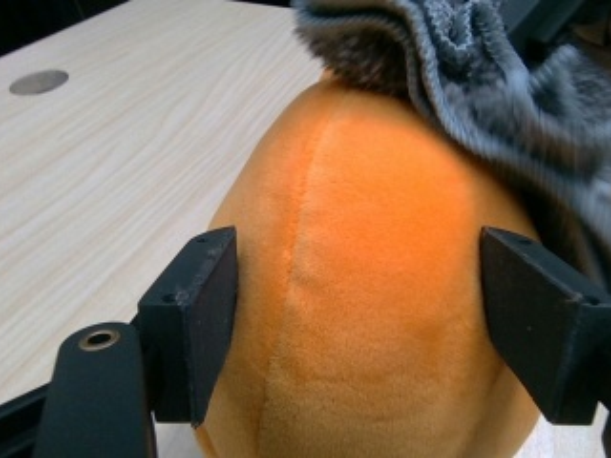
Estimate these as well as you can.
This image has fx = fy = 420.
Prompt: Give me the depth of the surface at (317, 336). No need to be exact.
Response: approximately 3 inches

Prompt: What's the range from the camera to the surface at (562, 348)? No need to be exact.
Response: approximately 3 inches

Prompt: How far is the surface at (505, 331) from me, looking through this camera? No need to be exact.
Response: approximately 3 inches

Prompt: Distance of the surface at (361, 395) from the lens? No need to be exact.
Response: approximately 3 inches

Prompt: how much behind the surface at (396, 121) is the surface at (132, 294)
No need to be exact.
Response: approximately 4 inches

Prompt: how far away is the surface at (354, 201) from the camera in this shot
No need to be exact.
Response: approximately 3 inches

